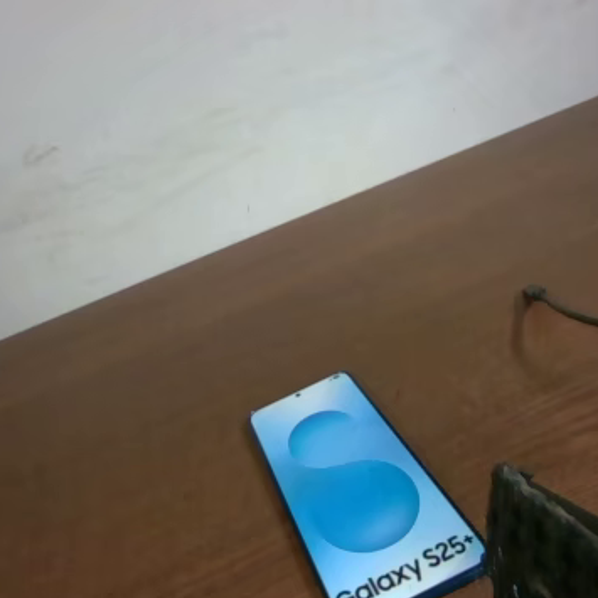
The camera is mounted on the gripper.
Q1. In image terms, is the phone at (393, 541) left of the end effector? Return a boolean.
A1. false

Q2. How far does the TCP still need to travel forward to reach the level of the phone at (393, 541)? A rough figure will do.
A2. roughly 11cm

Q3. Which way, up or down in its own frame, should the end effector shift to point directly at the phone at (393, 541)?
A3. down

